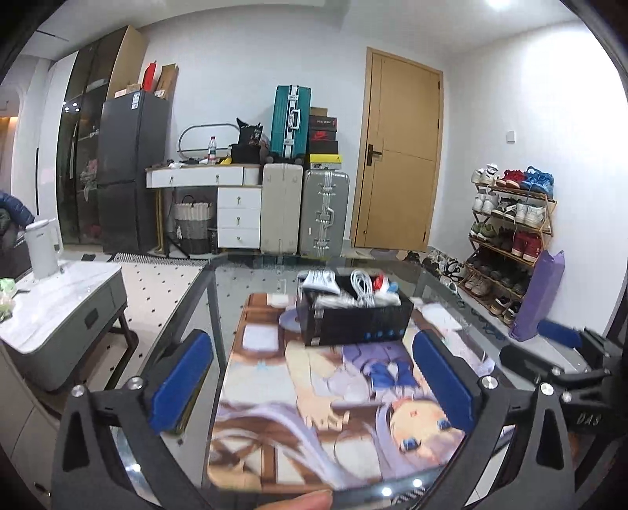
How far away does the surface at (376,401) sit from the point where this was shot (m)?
about 0.256 meters
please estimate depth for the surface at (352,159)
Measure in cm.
about 211.1 centimeters
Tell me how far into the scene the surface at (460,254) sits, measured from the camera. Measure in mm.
about 1973 millimeters
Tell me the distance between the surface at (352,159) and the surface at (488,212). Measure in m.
about 1.315 meters
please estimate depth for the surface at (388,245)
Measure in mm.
about 2463 millimeters
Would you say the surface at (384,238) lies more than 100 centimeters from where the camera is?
yes
